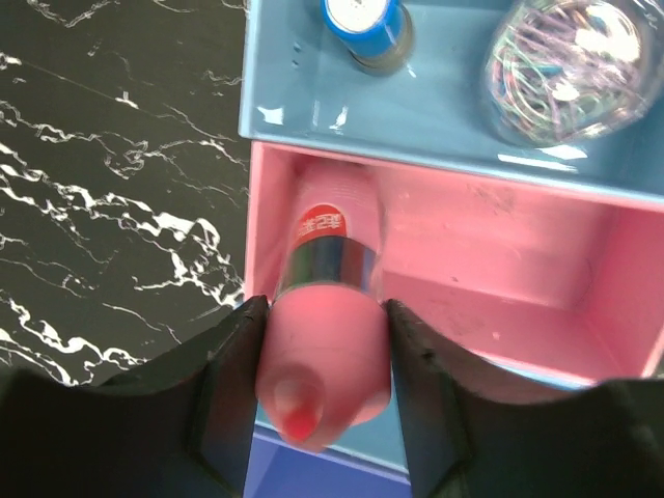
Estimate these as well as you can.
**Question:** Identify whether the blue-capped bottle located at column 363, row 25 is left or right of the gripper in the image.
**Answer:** right

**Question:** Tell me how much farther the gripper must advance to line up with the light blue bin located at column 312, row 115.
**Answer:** 12 centimeters

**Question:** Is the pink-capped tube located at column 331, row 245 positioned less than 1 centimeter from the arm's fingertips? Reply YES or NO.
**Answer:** NO

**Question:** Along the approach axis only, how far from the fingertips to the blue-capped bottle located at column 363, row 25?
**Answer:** 7 centimeters

